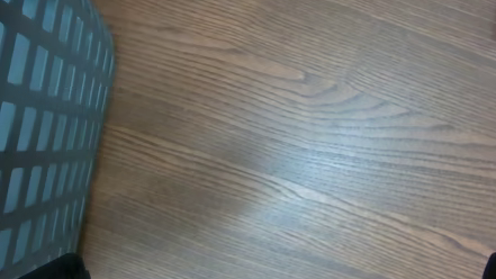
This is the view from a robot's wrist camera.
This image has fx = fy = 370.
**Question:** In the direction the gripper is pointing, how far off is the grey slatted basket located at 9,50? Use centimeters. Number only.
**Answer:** 10.4

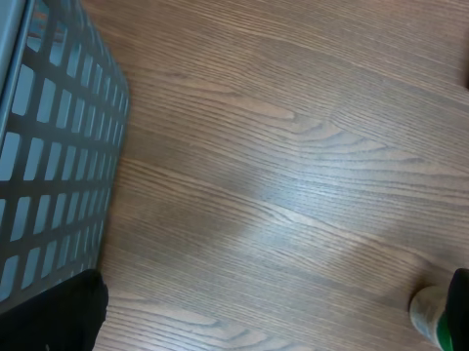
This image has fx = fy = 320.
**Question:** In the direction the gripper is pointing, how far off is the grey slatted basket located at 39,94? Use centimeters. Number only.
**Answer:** 10.4

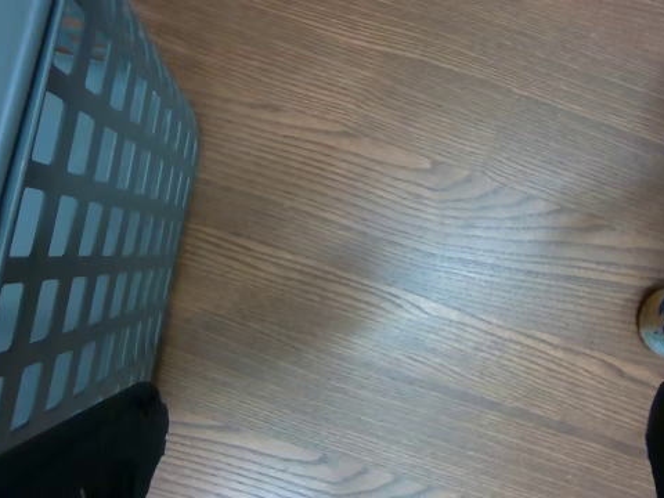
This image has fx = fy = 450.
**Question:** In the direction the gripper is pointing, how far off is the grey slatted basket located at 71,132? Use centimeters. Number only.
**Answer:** 10.4

